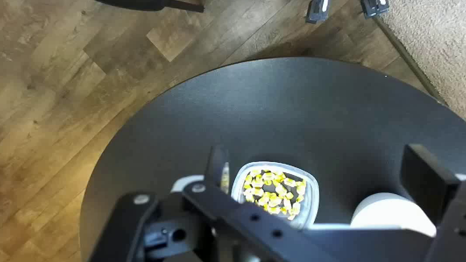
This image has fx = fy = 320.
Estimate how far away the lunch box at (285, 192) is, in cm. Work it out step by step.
Real size ≈ 18.8 cm
Edges: (238, 172), (318, 206)
Size in the image = √((318 - 238)² + (206 - 172)²) = 87 px
Distance from the camera = focal length · real size / size in the image = 320 · 18.8 / 87 = 69.1 cm
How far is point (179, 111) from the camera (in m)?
0.69
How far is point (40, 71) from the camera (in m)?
1.66
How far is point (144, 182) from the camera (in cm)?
75.5
